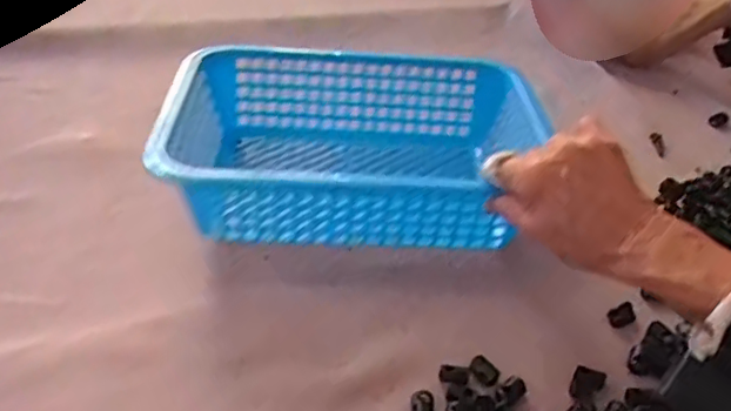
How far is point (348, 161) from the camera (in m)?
0.526
